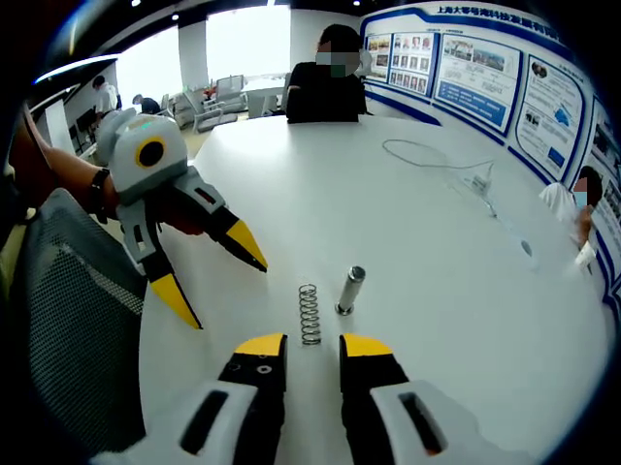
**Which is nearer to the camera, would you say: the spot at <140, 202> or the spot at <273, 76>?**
Comparing how far the spot at <140, 202> and the spot at <273, 76> are from the camera, the nearer is the spot at <140, 202>.

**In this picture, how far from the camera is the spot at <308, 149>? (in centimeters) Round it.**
The camera's distance to the spot at <308, 149> comes out to 39 cm.

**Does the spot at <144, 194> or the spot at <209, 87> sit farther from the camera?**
In this photo, of the spot at <144, 194> and the spot at <209, 87>, the more distant one is the spot at <209, 87>.

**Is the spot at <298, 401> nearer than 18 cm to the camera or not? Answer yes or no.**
Yes.

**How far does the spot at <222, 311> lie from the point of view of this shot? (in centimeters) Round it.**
The spot at <222, 311> is at a depth of 16 cm.

